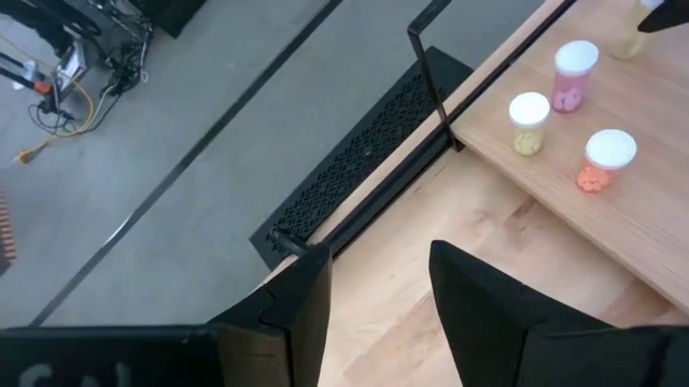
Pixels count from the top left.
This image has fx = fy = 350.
The forward offset of the pink bottle at pixel (577,54) from the gripper's fingertips along the tool axis is 0.17 meters.
Relative to the gripper, the small bottle at pixel (530,106) is on the right.
In the wrist camera view, aligning the jaws with the white cap at pixel (610,145) takes a move of 0.16 meters right and 0.01 meters up.
Measured from the fingertips, the yellowish bottle at pixel (630,41) is 0.33 meters away.
The approach-axis offset between the TCP and the small bottle at pixel (530,106) is 0.16 meters.
